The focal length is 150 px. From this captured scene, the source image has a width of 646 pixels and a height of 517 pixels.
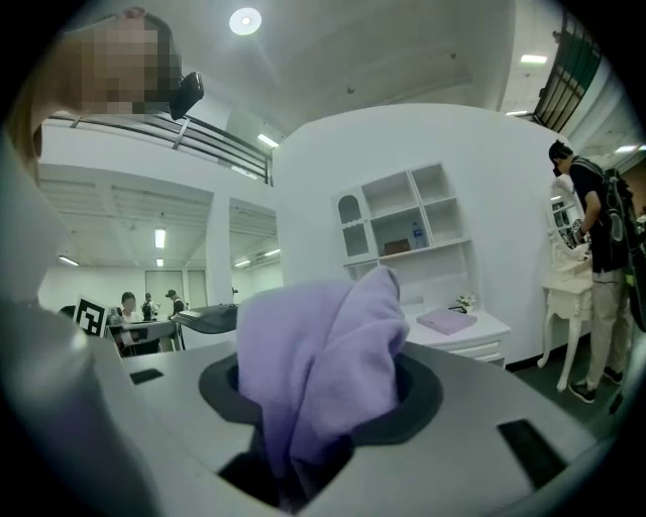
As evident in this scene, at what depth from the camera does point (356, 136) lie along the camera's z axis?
1.627m

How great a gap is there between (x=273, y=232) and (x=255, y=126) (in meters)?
4.012

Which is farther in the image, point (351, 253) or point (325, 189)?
point (325, 189)

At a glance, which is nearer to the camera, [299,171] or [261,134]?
[299,171]

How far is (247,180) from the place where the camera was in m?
2.080

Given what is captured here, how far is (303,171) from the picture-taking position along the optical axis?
2.138 meters

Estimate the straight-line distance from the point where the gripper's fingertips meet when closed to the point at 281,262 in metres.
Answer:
2.310

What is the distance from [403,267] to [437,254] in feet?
1.073

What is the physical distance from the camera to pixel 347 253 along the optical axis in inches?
50.38

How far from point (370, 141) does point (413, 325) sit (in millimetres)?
1943

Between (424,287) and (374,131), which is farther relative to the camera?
(374,131)

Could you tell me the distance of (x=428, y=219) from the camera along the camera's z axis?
1.178 metres

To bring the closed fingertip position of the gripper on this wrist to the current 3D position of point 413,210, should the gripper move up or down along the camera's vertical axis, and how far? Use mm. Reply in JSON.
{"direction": "up", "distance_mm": 413}

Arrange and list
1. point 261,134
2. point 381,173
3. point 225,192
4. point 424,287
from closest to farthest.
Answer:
point 424,287 → point 381,173 → point 225,192 → point 261,134

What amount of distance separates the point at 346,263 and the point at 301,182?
1.538 metres

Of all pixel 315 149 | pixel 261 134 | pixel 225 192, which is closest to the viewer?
pixel 225 192

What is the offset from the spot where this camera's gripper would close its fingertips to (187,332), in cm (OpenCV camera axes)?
(-78.7, 40.4, 57.8)

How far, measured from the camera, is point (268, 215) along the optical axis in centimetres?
261.9

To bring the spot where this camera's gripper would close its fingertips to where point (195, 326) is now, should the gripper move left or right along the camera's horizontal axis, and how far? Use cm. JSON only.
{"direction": "left", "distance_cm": 70.5}

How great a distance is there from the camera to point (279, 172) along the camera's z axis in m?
2.503

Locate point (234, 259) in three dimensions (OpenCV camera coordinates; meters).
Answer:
(-3.693, 0.117, 6.105)

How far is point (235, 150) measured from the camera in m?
2.232

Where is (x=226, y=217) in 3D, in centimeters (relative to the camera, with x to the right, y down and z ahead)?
(-118.6, -49.1, 173.4)

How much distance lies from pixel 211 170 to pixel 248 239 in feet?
9.923

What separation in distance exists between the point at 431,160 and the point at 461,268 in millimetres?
1069

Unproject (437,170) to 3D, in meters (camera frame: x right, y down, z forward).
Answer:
(0.986, -0.724, 0.996)

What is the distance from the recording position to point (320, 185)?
75.97 inches
